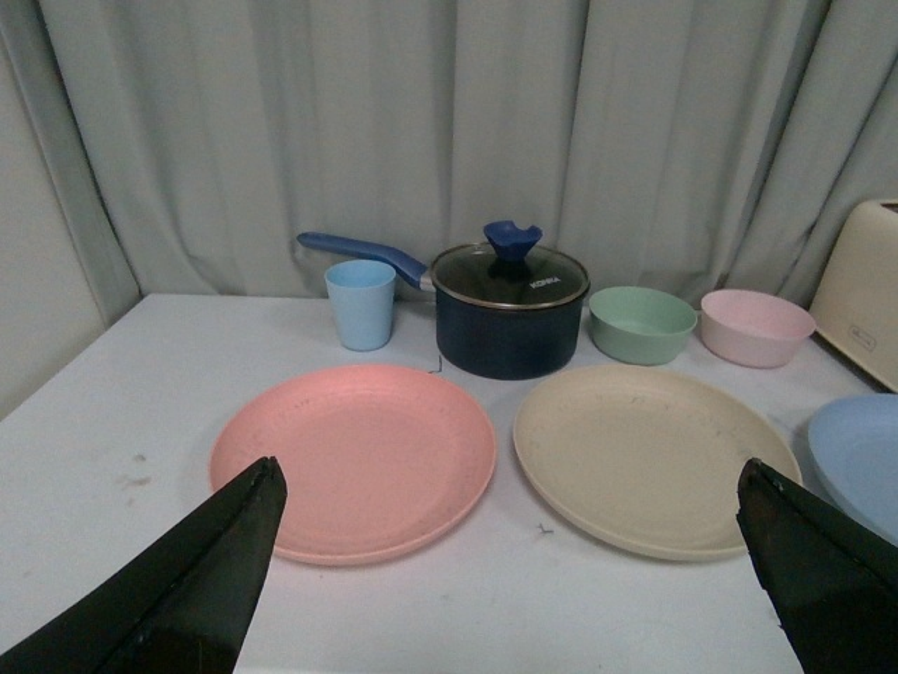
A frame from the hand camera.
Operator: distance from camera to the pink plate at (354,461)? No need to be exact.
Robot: 47 centimetres
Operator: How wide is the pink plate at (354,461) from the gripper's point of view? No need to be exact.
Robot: 22 centimetres
